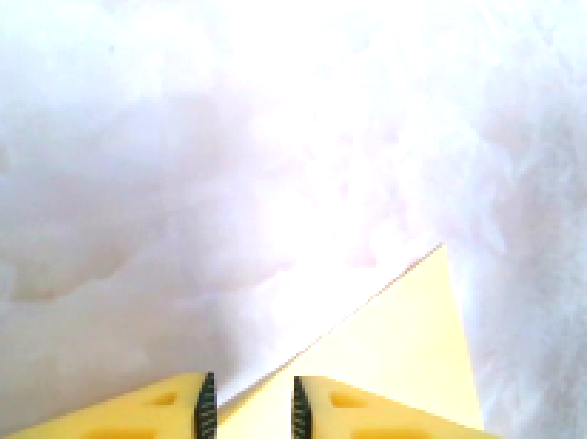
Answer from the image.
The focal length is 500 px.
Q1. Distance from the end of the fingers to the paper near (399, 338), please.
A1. It measures 2 inches.

